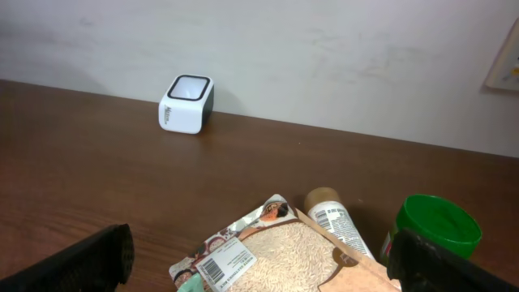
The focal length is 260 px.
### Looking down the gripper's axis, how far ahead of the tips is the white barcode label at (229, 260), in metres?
The along-axis distance from the fingertips to the white barcode label at (229, 260) works out to 0.117 metres.

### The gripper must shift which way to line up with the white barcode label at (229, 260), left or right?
To line up with the white barcode label at (229, 260), the gripper must shift left.

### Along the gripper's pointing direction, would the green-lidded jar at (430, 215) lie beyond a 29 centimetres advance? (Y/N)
N

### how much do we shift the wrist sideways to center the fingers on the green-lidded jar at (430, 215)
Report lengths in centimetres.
Lining my fingers up with the green-lidded jar at (430, 215) takes a sideways move of 16.6 centimetres right.

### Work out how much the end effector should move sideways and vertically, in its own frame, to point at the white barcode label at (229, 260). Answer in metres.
The sideways and vertical offset from the gripper's axis to the white barcode label at (229, 260) is 0.028 metres left and 0.140 metres down.

